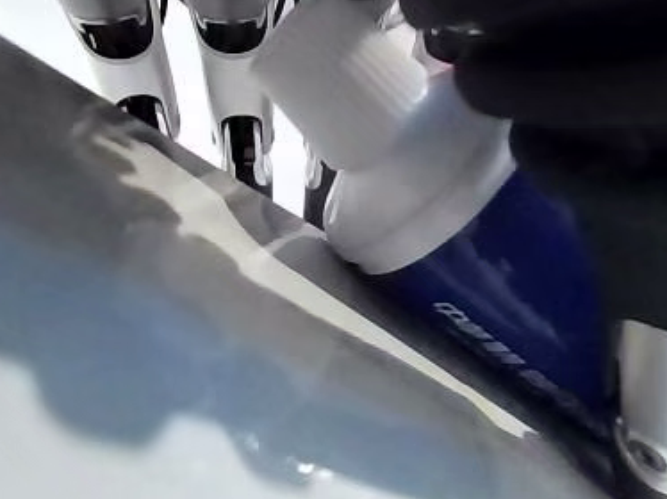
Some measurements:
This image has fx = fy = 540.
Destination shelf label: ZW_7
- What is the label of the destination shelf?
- The destination shelf label is ZW_7.
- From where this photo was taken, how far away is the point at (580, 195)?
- Approximately 3.2 inches.
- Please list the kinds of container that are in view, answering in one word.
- Bottle
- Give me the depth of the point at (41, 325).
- Approximately 3.5 inches.
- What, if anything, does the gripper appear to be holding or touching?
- A blue bottle with a white top
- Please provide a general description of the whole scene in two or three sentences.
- A blue bottle with a white top is seen up close on the right, beside dark robotic fingers. White and black jointed parts appear along the top against a bright background. A grey, glossy-looking surface with pale and bluish patches fills the lower left.
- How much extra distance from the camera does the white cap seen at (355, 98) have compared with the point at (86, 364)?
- Approximately 0.8 inches.
